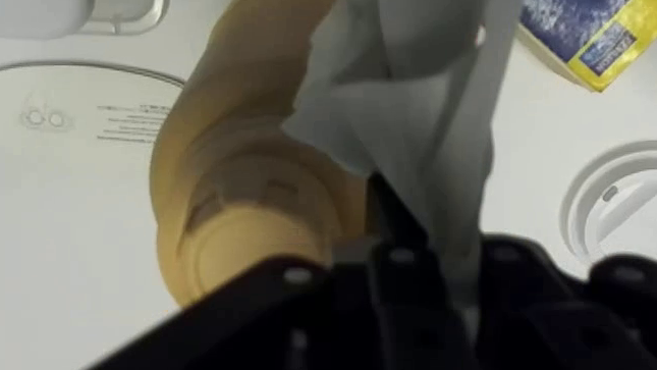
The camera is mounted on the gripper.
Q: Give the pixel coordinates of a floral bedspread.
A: This photo doesn't show any floral bedspread.
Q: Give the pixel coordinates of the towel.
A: (429, 5)
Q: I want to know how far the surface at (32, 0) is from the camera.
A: 28.9 cm
